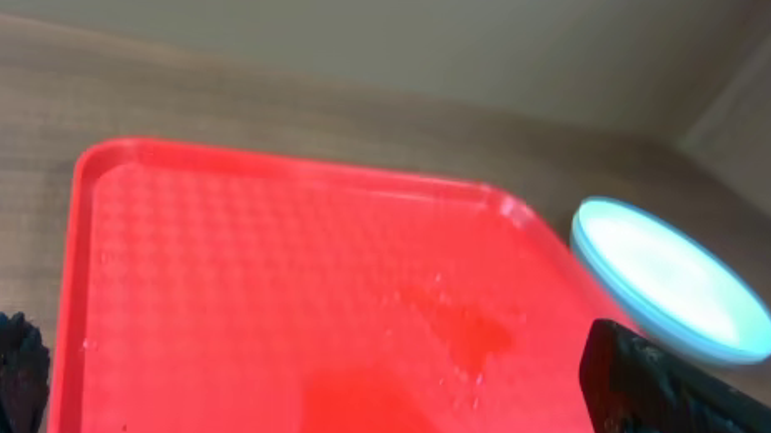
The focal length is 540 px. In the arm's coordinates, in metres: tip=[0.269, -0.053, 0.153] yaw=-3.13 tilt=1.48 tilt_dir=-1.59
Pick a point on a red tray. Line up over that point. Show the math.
Red tray: pixel (322, 308)
Where the gripper would land: below the picture
Gap right in the picture ~ 0.066 m
Gap up in the picture ~ 0.175 m
Picture right, in the arm's axes = (cos(yaw), sin(yaw)) = (cos(-3.13), sin(-3.13)) = (-1.000, -0.012)
Picture up, in the arm's axes = (-sin(yaw), cos(yaw)) = (0.012, -1.000)
Move = gap right * picture right + gap up * picture up = 0.066 * (-1.000, -0.012) + 0.175 * (0.012, -1.000) = (-0.064, -0.176) m
Goal = tip + move = (0.269, -0.053) + (-0.064, -0.176) = (0.205, -0.229) m
Distance to move = sqrt((-0.064)**2 + (-0.176)**2) = 0.187 m
Lined up to begin with (within 0.02 m)? 0.187 >= 0.02, so no
